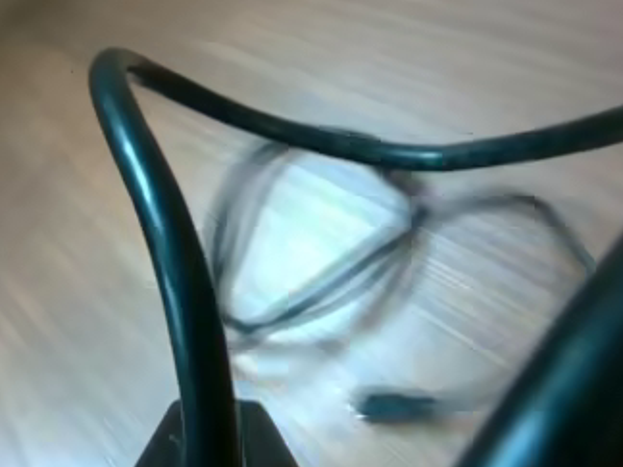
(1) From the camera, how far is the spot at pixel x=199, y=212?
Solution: The spot at pixel x=199, y=212 sits about 459 millimeters away.
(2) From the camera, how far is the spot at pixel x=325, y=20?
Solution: The spot at pixel x=325, y=20 sits about 496 millimeters away.
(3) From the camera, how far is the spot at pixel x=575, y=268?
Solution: The spot at pixel x=575, y=268 sits about 351 millimeters away.
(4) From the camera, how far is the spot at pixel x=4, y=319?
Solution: The spot at pixel x=4, y=319 sits about 485 millimeters away.
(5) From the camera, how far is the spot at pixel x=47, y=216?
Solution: The spot at pixel x=47, y=216 sits about 519 millimeters away.
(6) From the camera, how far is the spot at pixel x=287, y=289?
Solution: The spot at pixel x=287, y=289 sits about 406 millimeters away.
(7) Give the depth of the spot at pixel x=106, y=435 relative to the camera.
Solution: Roughly 406 millimeters from the viewpoint.
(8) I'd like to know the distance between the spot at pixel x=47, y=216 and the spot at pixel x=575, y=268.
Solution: roughly 406 millimeters
